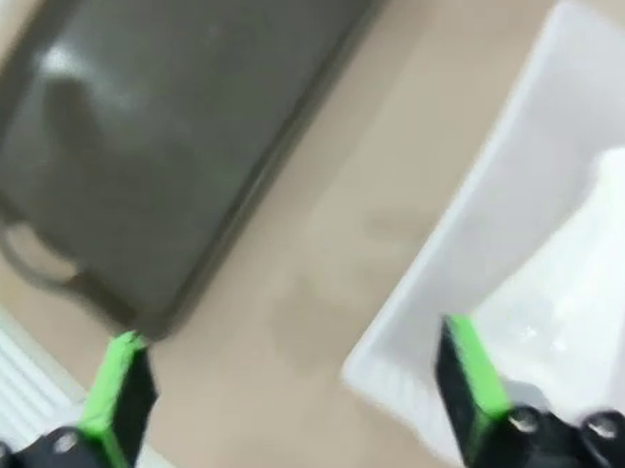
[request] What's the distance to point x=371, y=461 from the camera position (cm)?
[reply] Looks like 36 cm.
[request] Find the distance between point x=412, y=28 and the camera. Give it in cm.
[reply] Maybe 37 cm.
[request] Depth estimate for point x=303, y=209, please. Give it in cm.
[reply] Estimated at 38 cm.
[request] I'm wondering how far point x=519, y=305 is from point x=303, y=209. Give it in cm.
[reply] Roughly 18 cm in a straight line.
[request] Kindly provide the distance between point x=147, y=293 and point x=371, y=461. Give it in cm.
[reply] Roughly 22 cm in a straight line.
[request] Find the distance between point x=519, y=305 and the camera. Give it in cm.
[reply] Depth: 35 cm.
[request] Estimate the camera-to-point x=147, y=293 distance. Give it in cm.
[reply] The camera is 39 cm from point x=147, y=293.
